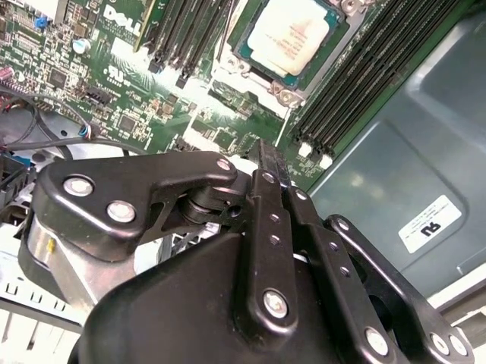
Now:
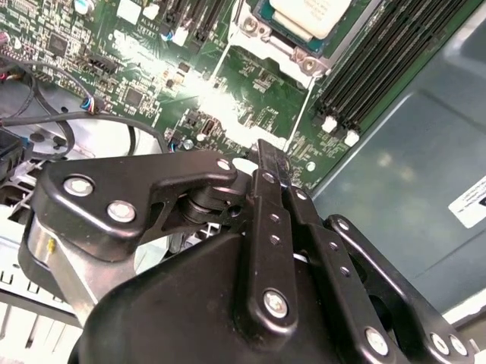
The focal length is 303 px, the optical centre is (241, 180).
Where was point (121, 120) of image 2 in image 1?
[115, 145]
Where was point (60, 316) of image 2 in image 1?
[60, 323]
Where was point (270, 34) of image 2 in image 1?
[249, 70]
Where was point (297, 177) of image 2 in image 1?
hidden
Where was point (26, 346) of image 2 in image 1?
[28, 348]
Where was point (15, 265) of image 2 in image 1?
[19, 277]
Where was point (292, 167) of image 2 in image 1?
hidden
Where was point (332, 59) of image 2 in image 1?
[307, 91]
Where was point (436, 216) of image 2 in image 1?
[389, 240]
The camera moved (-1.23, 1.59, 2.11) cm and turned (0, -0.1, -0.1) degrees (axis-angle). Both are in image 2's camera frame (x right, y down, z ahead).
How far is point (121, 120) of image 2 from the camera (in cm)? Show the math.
Same point in image 1: (115, 145)
Lens distortion: small
Corrected for the turn = (115, 145) rotated by (0, 0.1, 0.1) degrees = (116, 145)
Parallax in y = 145 - 120 = 25 px
Pixels from centre = 145 - 180 = -35 px
Depth = (focal length · move down - pixels from centre · move ahead) / parallax = (303 · 1.59 - (-35) · 2.11) / 25 = (481.77 - (-73.85)) / 25 = 555.62 / 25 = 22.2 cm
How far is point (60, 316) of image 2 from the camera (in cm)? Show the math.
Same point in image 1: (60, 323)
Lens distortion: small
Corrected for the turn = (60, 323) rotated by (0, 0.1, 0.1) degrees = (60, 323)
Parallax in y = 323 - 316 = 7 px, too small to triangulate
Depth by eye ≈ 23.3 cm
